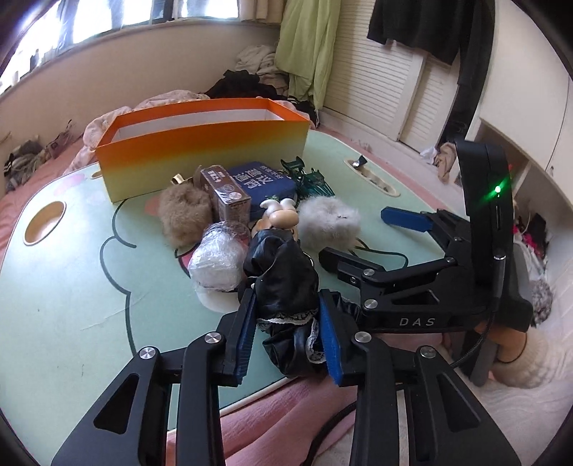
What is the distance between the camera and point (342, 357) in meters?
0.068

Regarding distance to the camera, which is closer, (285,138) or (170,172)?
(170,172)

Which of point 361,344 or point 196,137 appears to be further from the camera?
point 196,137

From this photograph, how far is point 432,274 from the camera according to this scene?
0.115m

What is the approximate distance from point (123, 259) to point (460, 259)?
25.2cm

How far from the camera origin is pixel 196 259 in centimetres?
12.1

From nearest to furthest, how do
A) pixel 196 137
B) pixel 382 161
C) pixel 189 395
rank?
1. pixel 189 395
2. pixel 196 137
3. pixel 382 161

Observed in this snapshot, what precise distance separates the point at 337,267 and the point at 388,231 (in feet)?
0.349

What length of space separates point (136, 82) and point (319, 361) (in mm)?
1424

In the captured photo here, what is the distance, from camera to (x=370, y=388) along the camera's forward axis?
51mm

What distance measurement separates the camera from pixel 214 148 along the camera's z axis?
0.199 meters

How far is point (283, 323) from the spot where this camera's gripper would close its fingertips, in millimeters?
32

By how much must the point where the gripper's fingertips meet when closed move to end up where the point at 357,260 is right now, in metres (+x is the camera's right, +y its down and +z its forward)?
(0.049, -0.021, 0.011)

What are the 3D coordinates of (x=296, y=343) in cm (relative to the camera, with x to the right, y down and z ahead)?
(0.5, 4.8, 9.3)

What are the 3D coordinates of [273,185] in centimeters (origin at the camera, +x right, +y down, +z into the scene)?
(-1.0, -5.0, 20.2)

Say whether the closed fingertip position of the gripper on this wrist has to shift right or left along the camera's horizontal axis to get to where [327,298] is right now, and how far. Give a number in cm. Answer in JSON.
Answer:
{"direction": "right", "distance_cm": 2.1}

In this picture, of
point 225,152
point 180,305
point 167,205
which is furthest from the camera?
point 225,152

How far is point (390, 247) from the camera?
0.659ft

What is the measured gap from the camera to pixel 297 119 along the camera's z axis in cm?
25.5

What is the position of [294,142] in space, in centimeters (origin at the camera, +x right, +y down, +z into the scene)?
(1.1, -11.4, 24.3)

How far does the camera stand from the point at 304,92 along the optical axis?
1.008 m

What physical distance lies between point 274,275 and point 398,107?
100.7 centimetres

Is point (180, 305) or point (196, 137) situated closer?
point (180, 305)

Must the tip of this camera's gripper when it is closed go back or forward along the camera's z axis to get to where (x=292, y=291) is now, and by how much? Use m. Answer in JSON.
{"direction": "back", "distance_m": 0.030}

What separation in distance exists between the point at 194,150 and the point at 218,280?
0.459ft

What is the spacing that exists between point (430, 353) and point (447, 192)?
2.982 ft

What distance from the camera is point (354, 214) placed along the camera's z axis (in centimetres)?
18.0
